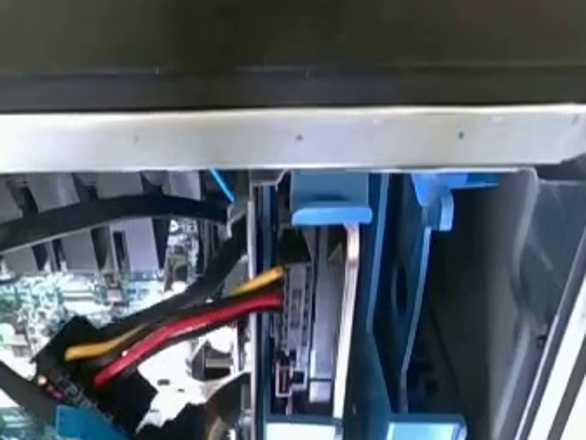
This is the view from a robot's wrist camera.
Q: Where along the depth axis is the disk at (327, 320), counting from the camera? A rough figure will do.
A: 167 mm
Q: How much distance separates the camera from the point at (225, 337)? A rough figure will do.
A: 264 mm
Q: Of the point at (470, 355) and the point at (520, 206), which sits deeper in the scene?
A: the point at (470, 355)
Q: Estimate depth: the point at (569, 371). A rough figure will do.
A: 157 mm
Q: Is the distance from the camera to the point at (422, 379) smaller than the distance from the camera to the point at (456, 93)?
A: no
